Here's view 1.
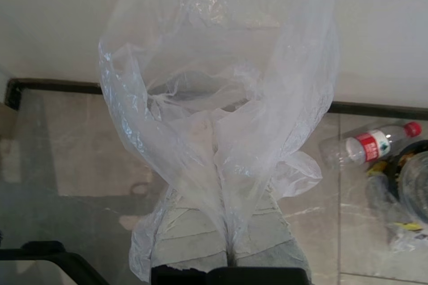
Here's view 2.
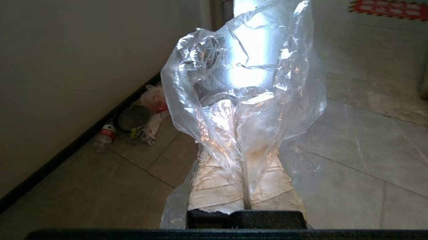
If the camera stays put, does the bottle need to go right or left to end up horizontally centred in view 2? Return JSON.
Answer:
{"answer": "right"}
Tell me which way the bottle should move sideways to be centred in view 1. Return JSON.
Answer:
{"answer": "left"}
